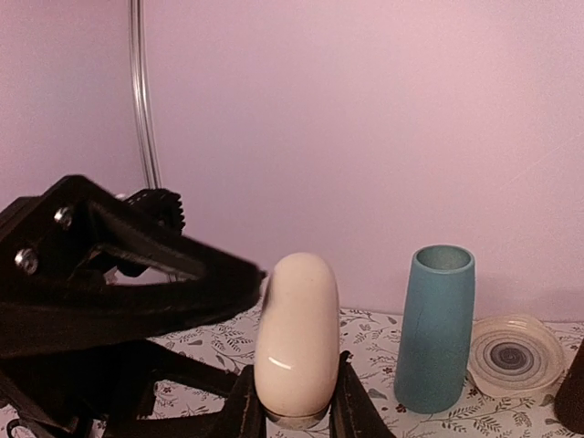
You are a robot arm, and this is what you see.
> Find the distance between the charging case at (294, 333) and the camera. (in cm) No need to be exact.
About 7 cm.
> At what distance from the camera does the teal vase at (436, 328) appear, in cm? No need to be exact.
29 cm from the camera.
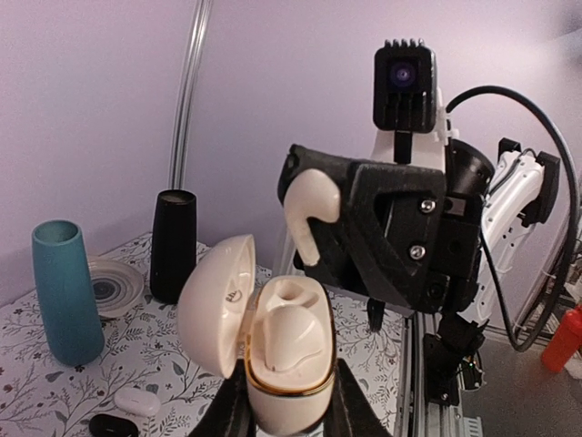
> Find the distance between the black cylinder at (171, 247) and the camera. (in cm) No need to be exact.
About 53 cm.
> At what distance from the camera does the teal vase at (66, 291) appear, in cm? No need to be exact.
32 cm from the camera.
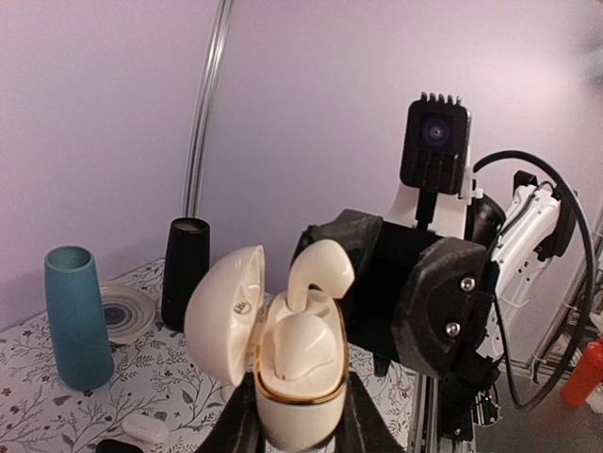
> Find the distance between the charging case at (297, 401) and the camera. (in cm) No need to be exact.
About 6 cm.
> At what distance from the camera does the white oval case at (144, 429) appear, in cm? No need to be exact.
33 cm from the camera.
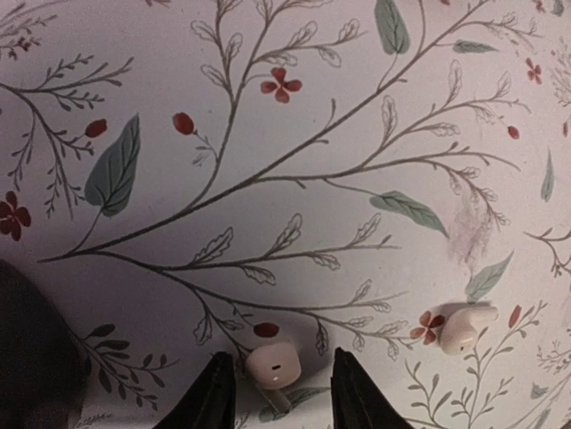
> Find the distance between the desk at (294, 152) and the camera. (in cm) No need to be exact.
About 9 cm.
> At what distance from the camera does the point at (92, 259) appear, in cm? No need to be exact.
9 cm from the camera.
